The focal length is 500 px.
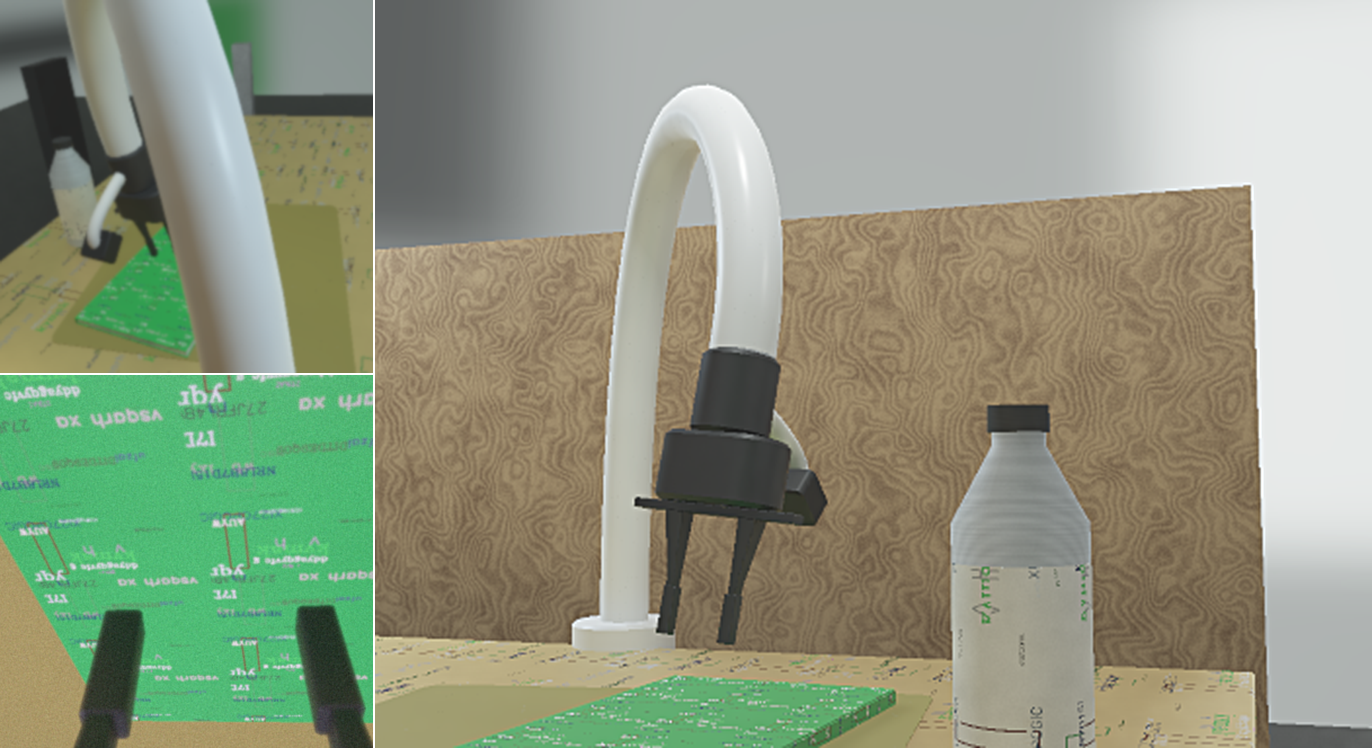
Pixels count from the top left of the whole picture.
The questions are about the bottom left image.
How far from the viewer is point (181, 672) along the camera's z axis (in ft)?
0.71

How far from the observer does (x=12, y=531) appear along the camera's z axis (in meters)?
0.17

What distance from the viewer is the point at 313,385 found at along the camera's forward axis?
11.8 cm

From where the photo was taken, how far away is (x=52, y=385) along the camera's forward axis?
4.98 inches

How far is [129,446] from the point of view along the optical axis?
5.38 inches

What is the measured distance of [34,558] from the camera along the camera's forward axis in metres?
0.17

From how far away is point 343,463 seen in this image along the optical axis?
0.13m

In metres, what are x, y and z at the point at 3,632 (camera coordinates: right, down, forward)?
(-0.080, 0.031, 0.225)

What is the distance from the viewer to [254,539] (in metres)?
0.16
